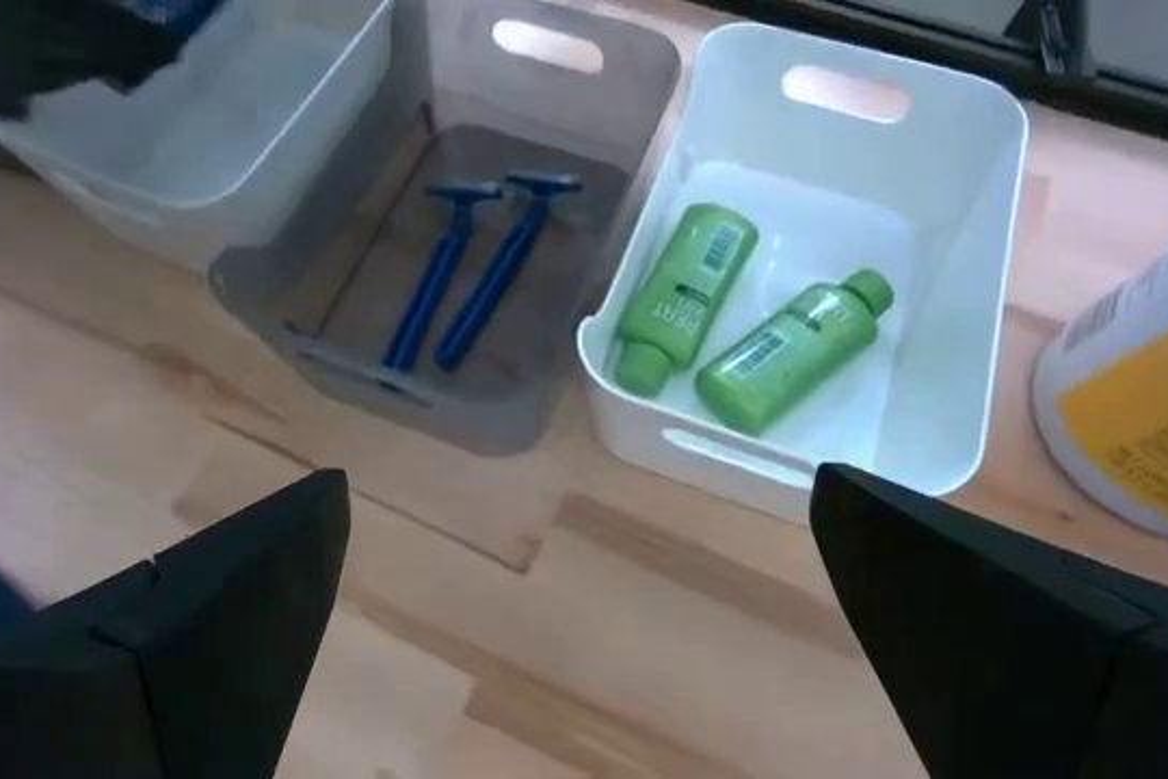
Quick check: is the green bottle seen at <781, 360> more than 0.08 m wide?
=> No.
Compared to the green bottle, does the white bin seen at <184, 159> lie to the left or the right in this wrist-camera image?
=> Left.
Starting at the green bottle in the picture, would you move down or up to reach the white bin seen at <184, 159>?
=> Up.
